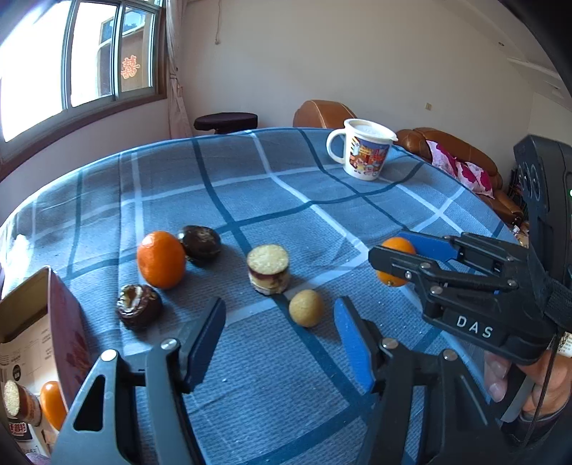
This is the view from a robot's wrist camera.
Width-wise, the small round yellow-brown fruit seen at (306, 306) comes in at 25 mm.
The range from the camera to the blue checked cloth is 113 mm.
The real-world distance between the small round yellow-brown fruit seen at (306, 306) and the blue checked cloth seen at (279, 396) is approximately 65 mm.
